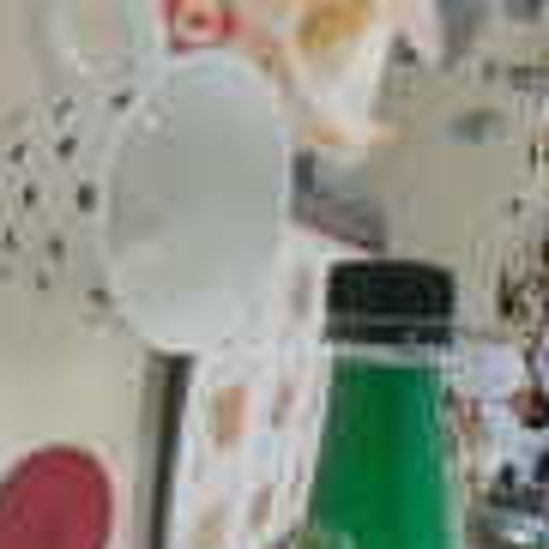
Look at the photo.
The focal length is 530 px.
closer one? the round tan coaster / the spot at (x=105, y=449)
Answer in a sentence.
This photo doesn't show any round tan coaster.

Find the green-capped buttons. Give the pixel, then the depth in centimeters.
The camera can't see the green-capped buttons from here.

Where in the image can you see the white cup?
(x=129, y=190)

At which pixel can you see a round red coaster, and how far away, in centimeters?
(x=51, y=533), 20.8 centimeters

